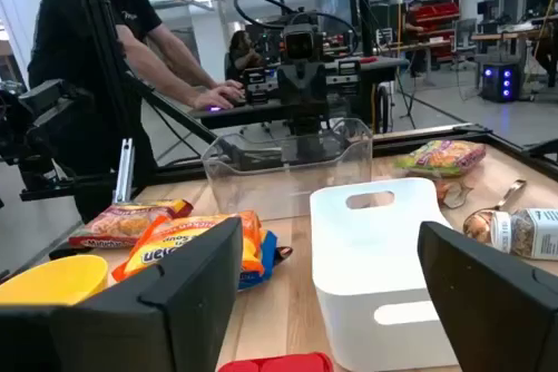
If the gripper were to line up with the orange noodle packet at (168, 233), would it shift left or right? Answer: Left.
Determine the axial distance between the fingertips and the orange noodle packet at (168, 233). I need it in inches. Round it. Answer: 10 inches.
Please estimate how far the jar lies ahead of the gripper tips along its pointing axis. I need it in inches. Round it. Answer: 9 inches.
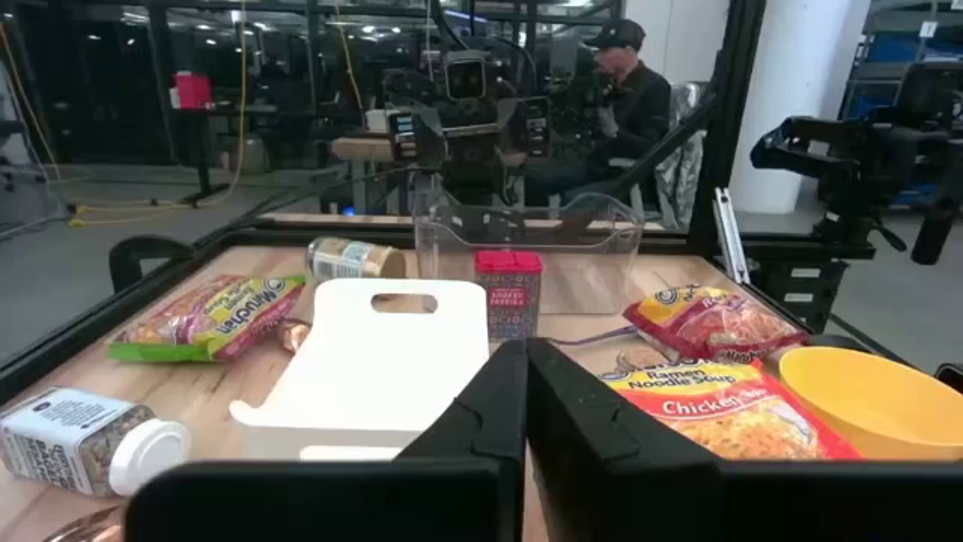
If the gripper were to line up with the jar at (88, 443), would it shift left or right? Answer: Left.
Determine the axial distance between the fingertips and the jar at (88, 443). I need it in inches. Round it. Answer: 5 inches.
